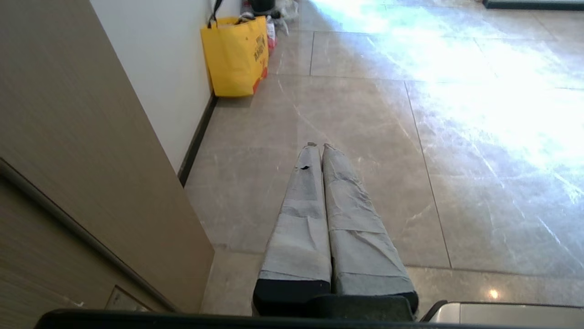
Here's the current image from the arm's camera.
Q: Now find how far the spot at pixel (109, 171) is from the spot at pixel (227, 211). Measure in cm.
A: about 52.9 cm
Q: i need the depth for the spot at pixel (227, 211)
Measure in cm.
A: about 85.9 cm
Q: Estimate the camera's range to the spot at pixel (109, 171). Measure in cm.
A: about 34.4 cm
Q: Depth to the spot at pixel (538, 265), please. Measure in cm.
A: about 74.7 cm
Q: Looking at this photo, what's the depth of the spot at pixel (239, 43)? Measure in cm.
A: about 101.8 cm
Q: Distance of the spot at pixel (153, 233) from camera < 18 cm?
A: no
